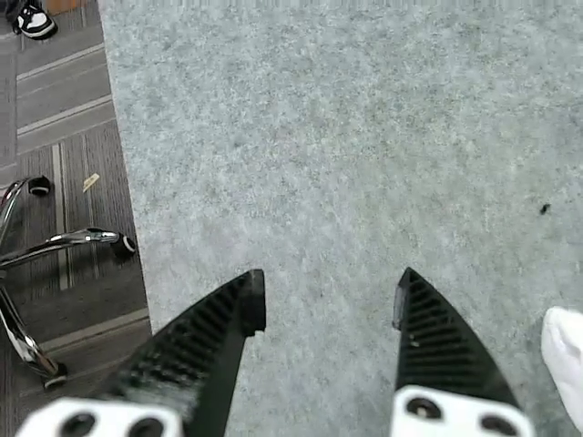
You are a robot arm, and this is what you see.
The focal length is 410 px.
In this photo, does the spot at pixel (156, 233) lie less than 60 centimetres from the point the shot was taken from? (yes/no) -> yes
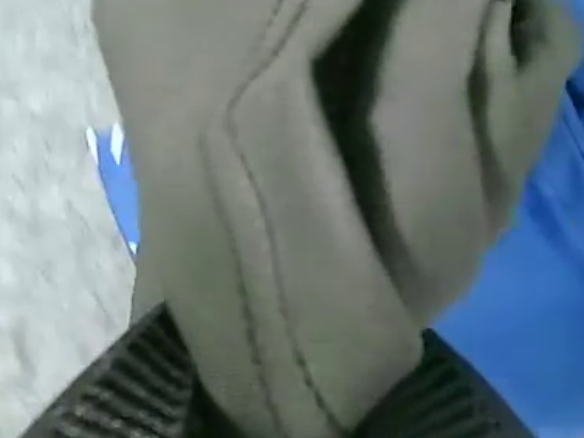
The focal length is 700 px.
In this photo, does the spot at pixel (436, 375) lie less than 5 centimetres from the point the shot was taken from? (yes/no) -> no
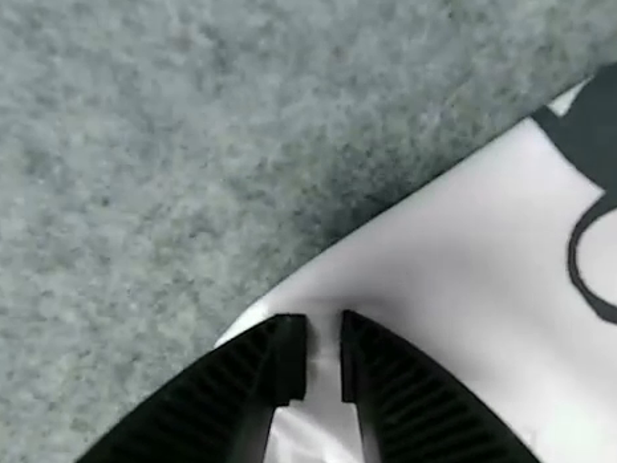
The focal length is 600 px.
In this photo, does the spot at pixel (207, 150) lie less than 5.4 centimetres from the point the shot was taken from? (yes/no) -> no
